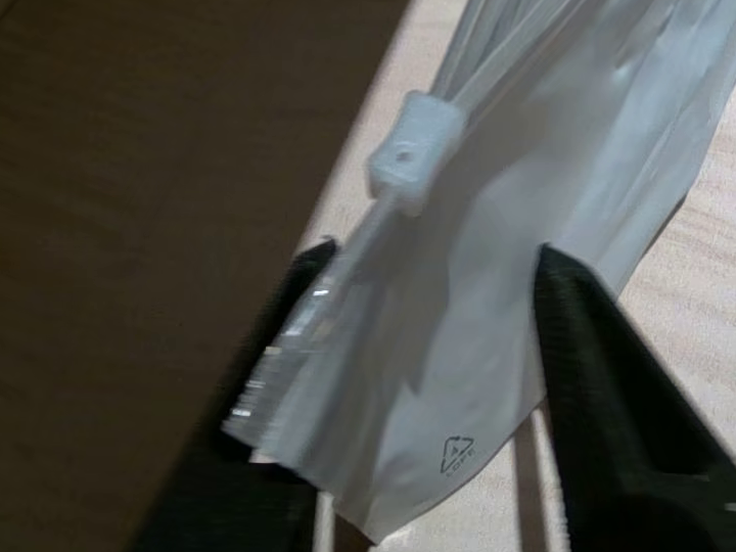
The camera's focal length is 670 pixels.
If you measured from the camera, how much farther would the surface at column 408, row 13 be than the surface at column 734, row 226? Give it in centimeters. A rough figure will do.
5 cm
Could you estimate how far the surface at column 94, row 322 is from the camera? Give it in centimeters. A rough figure will do.
18 cm
Camera distance of the surface at column 47, row 500? Give it in centimeters. A rough figure will do.
16 cm
how far the surface at column 734, row 226 from the surface at column 348, row 121
Give it in centimeters. A rough figure will do.
11 cm
is the surface at column 348, row 121 nearer to camera compared to the surface at column 69, row 542
no
Work out how far the surface at column 325, row 96 is from the camera's viewpoint. Give it in centimeters. A rough figure will do.
21 cm
